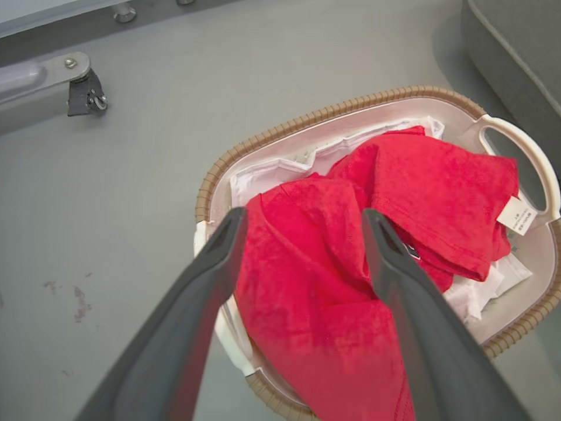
Q1. How far does the camera sit from the spot at pixel (532, 306)?
A1. 0.230 m.

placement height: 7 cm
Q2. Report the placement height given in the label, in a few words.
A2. 7 cm

Q3. If I'm looking through this camera, how far away is the spot at pixel (177, 62)?
A3. 0.470 m.

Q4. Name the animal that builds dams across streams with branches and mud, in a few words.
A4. The beaver

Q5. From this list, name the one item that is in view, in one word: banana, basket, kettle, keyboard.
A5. Basket

Q6. Tell me how far into the scene the red clothing at (436, 187) sits, measured from the camera.
A6. 0.241 m.

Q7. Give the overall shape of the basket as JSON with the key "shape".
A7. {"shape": "oval"}

Q8. Which lies at a shorter distance from the camera: the spot at pixel (270, 22) or the spot at pixel (105, 242)?
A8. The spot at pixel (105, 242).

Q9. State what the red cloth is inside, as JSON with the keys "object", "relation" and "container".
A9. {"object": "red cloth", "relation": "in", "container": "basket"}

